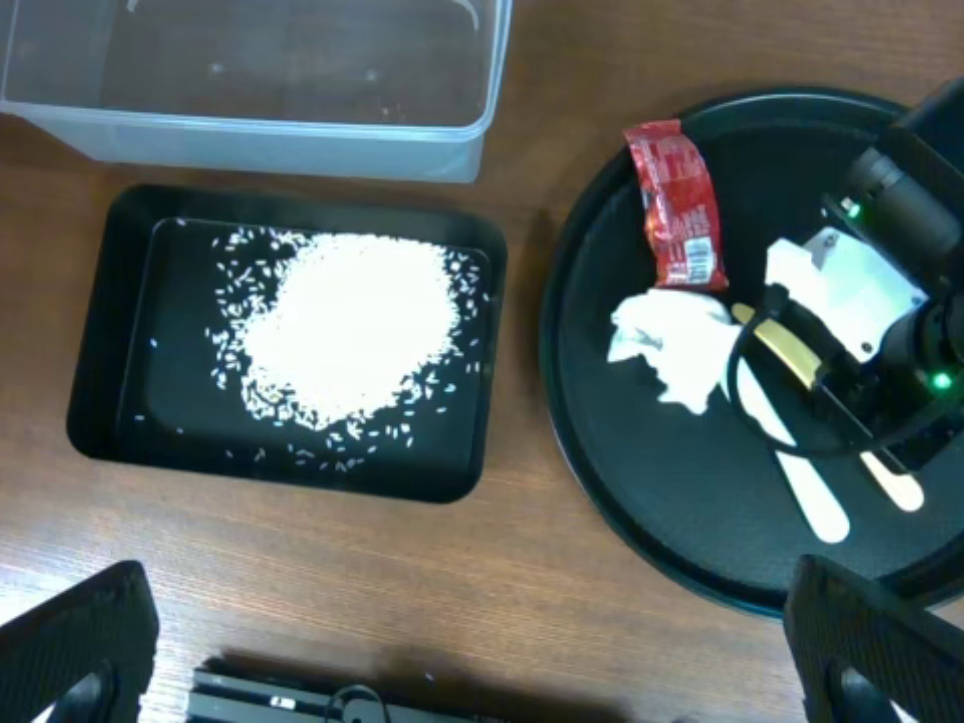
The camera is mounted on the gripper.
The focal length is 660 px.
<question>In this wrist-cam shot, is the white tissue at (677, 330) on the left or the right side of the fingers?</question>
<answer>To grasp the white tissue at (677, 330), the jaws have to slide right.</answer>
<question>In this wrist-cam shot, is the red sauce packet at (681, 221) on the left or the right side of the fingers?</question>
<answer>To grasp the red sauce packet at (681, 221), the jaws have to slide right.</answer>
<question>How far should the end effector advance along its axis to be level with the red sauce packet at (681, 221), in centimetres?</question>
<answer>In the pointing direction, the distance still to close between the jaws and the red sauce packet at (681, 221) is 35.9cm.</answer>
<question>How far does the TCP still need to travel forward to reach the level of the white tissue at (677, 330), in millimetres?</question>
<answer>In the gripper's forward direction, the gap from the tips to the white tissue at (677, 330) measures 316mm.</answer>
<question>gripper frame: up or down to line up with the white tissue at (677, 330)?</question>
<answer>In the gripper frame, pointing straight at the white tissue at (677, 330) requires the gripper to move down.</answer>
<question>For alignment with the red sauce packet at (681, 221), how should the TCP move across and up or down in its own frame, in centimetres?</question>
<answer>The in-plane displacement from the gripper axis to the red sauce packet at (681, 221) amounts to 13.6cm right and 3.5cm down.</answer>
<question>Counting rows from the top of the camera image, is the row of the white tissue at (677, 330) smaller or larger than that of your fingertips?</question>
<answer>The row number is smaller for the white tissue at (677, 330).</answer>
